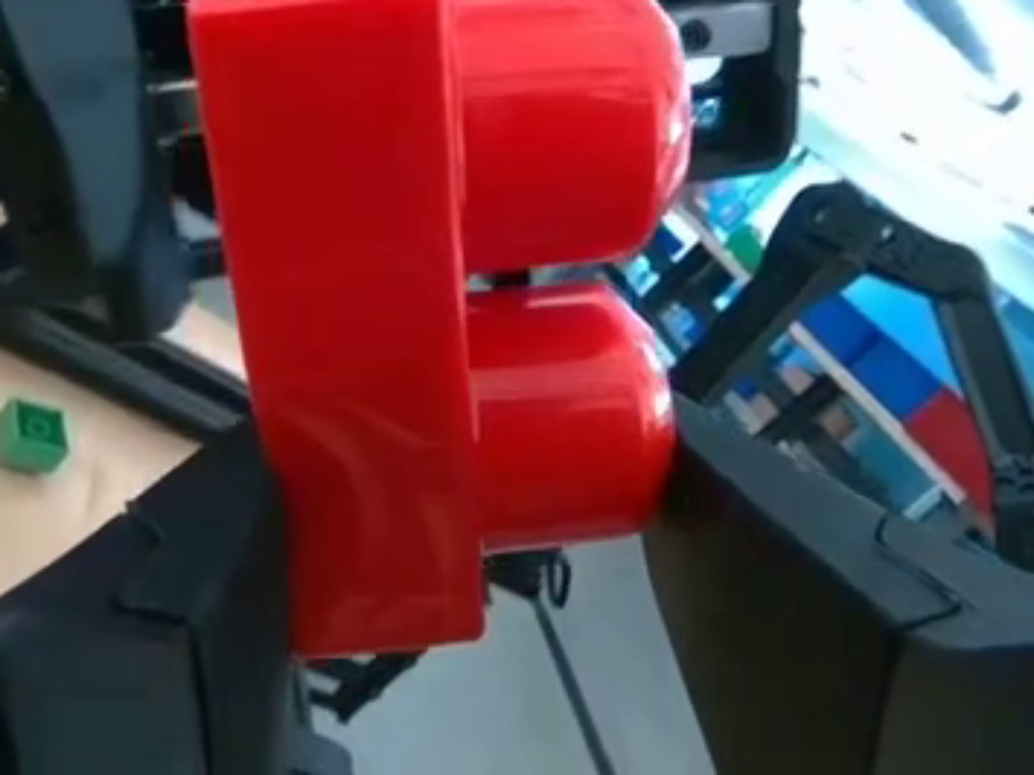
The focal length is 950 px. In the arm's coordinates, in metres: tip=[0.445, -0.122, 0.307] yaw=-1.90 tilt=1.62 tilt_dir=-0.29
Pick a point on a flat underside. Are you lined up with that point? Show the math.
Flat underside: at (304, 514)
Where the gripper would land if lowered straight down: below the picture
Gap right in the picture ≈ -0.015 m
Gap up in the picture ≈ -0.024 m (as if seen from straight overhead; perspective puts the point's pixel above the landing spot)
Picture right, in the arm's axes = (cos(yaw), sin(yaw)) = (cos(-1.90), sin(-1.90)) = (-0.323, -0.946)
Picture up, in the arm's axes = (-sin(yaw), cos(yaw)) = (0.946, -0.323)
Move = gap right × picture right + gap up × picture up = -0.015 × (-0.323, -0.946) + (-0.024) × (0.946, -0.323) = (-0.018, 0.022) m
Goal = tip + move = (0.445, -0.122) + (-0.018, 0.022) = (0.427, -0.100) m
Length of the move = √((-0.018)² + 0.022²) = 0.028 m
Lined up (within 0.02 m)? 0.028 ≥ 0.02, so no
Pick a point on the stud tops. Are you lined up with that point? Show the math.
Stud tops: at (633, 455)
Where the gripper would land if lowered straight down: below the picture
Gap right in the picture ≈ 0.006 m
Gap up in the picture ≈ -0.020 m (as if seen from straight overhead; perspective puts the point's pixel above the landing spot)
Picture right, in the arm's axes = (cos(yaw), sin(yaw)) = (cos(-1.90), sin(-1.90)) = (-0.323, -0.946)
Picture up, in the arm's axes = (-sin(yaw), cos(yaw)) = (0.946, -0.323)
Move = gap right × picture right + gap up × picture up = 0.006 × (-0.323, -0.946) + (-0.020) × (0.946, -0.323) = (-0.021, 0.001) m
Goal = tip + move = (0.445, -0.122) + (-0.021, 0.001) = (0.424, -0.121) m
Length of the move = √((-0.021)² + 0.001²) = 0.021 m
Lined up (within 0.02 m)? 0.021 ≥ 0.02, so no
